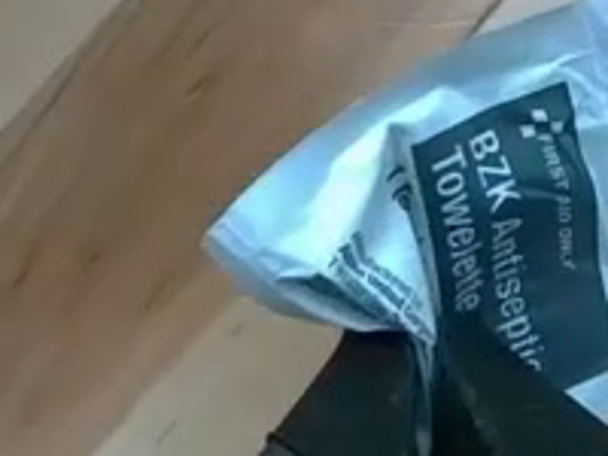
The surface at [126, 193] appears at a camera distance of 15.2 centimeters.
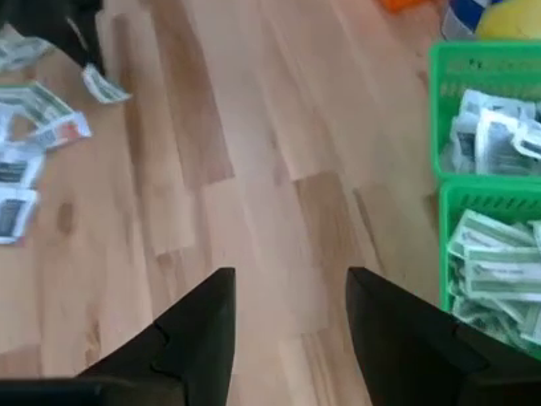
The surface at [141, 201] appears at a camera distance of 36.6 centimeters.
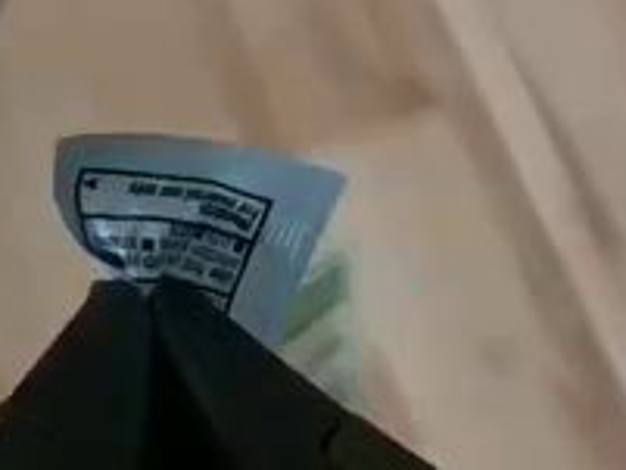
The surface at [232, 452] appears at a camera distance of 7.4 centimeters.
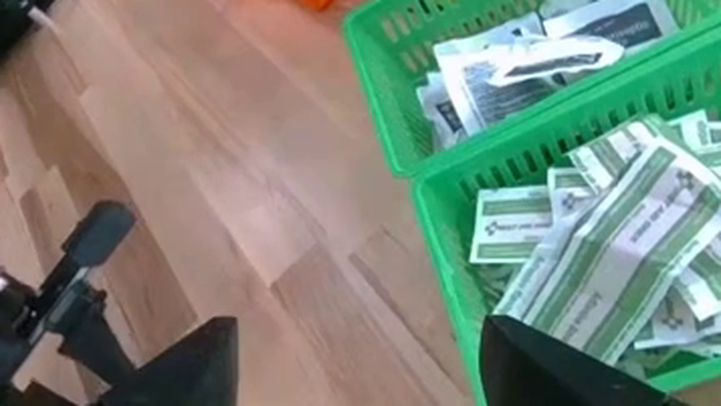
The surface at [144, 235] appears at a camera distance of 42.3 centimeters.
